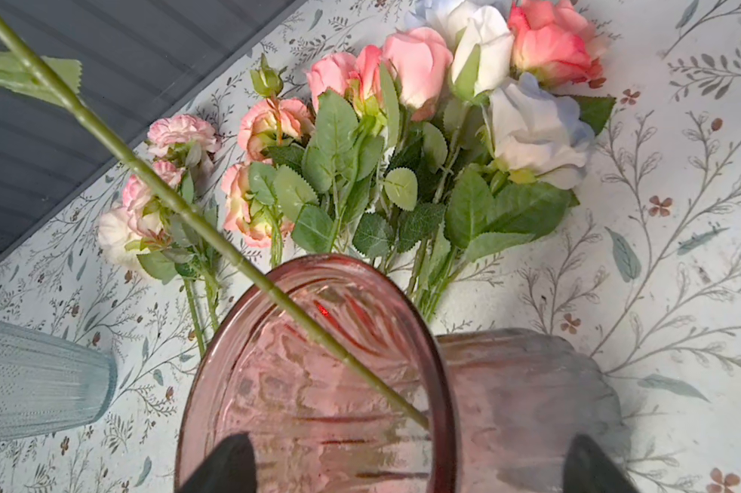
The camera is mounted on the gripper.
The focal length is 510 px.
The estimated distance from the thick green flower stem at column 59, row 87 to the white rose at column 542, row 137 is 24.8 centimetres.
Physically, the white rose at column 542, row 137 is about 6.8 centimetres in length.
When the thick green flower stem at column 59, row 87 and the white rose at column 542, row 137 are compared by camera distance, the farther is the white rose.
